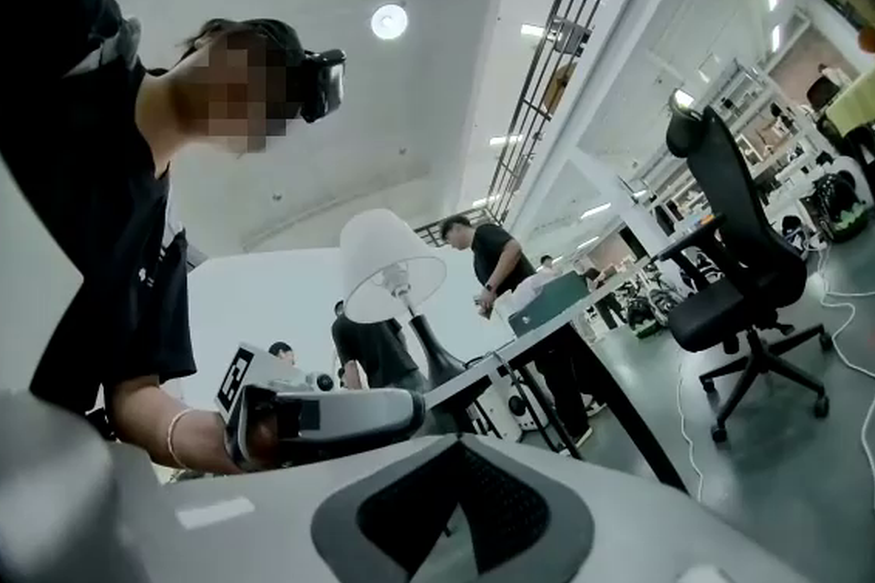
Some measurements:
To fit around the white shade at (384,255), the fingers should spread 0.18 metres.
